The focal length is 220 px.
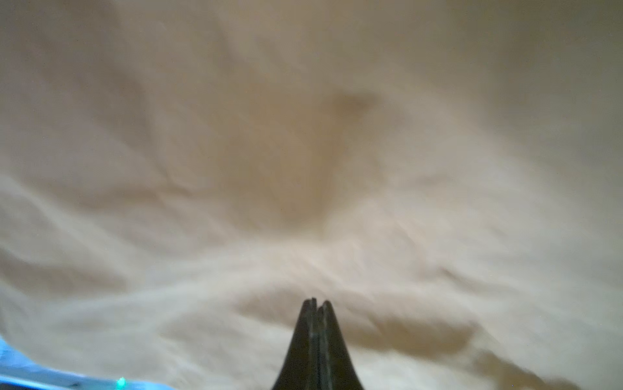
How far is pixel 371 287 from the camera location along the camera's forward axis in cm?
13.5

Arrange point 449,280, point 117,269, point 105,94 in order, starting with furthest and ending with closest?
point 449,280 > point 117,269 > point 105,94

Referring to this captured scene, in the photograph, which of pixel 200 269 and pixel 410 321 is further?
pixel 410 321

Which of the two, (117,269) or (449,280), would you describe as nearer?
(117,269)

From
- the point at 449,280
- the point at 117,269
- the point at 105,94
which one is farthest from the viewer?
the point at 449,280

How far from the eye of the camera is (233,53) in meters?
0.076

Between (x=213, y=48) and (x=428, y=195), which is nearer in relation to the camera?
(x=213, y=48)

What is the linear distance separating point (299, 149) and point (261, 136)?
0.017 metres

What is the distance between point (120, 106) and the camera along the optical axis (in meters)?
0.076

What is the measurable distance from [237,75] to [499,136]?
0.359ft

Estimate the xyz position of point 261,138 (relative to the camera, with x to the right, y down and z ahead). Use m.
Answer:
(-0.022, -0.020, 0.092)

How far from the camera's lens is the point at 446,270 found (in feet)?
0.427

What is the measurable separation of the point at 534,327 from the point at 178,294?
0.796 ft

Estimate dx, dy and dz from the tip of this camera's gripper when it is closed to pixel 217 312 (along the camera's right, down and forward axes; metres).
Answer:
(-0.056, 0.017, 0.033)

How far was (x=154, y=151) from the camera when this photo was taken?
3.32 inches

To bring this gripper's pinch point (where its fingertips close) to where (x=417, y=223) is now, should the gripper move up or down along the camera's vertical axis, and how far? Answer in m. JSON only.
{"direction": "up", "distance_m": 0.034}

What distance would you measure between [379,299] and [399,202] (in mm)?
66

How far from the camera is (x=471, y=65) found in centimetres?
8.2

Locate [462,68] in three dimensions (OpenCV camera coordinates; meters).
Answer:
(0.057, -0.043, 0.082)

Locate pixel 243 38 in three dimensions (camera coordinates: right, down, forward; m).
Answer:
(-0.023, -0.048, 0.073)

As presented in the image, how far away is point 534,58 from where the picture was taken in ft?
0.266

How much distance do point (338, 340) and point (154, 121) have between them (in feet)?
0.315

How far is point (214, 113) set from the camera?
0.085m

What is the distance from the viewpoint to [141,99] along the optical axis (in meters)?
0.077

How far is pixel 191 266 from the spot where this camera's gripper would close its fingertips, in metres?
0.065

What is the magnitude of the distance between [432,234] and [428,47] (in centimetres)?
8.4

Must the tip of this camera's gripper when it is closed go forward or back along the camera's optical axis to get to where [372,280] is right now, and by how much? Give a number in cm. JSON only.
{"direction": "forward", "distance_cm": 3.7}
